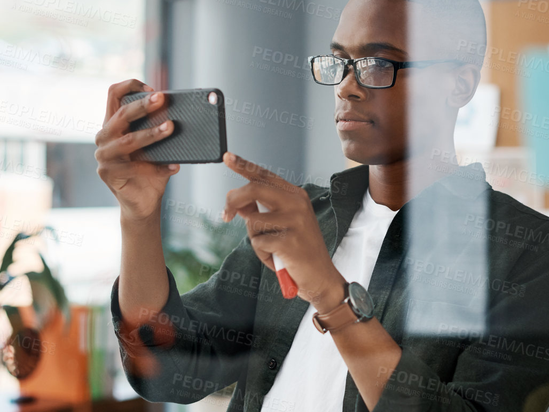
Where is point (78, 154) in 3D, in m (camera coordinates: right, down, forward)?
(-0.42, -0.11, 1.71)

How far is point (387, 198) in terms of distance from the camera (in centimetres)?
72

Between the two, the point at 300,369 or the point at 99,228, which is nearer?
the point at 300,369

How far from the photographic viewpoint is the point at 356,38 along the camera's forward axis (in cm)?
68

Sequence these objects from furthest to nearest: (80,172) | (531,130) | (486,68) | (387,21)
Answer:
1. (80,172)
2. (531,130)
3. (486,68)
4. (387,21)

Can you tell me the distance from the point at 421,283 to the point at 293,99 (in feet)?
1.63

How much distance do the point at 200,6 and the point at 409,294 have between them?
1.07m

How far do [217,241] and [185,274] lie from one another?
0.41 meters

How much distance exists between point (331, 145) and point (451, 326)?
41 centimetres

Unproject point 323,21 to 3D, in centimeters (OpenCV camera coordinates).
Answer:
(6, -22, 97)

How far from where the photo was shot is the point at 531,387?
0.61m

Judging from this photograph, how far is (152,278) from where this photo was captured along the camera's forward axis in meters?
0.69

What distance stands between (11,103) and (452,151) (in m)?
1.33

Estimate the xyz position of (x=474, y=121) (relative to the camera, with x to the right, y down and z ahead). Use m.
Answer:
(0.26, -0.11, 1.07)

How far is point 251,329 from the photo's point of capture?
761mm

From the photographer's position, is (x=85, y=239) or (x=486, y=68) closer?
(x=486, y=68)

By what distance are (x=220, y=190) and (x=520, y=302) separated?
853 millimetres

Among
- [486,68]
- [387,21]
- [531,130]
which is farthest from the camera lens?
[531,130]

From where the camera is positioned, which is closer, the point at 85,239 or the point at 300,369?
the point at 300,369

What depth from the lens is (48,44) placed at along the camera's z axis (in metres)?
1.85

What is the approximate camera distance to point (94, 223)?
1.58 m

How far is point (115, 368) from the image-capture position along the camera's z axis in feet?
5.20

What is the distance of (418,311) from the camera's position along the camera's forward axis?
27.8 inches
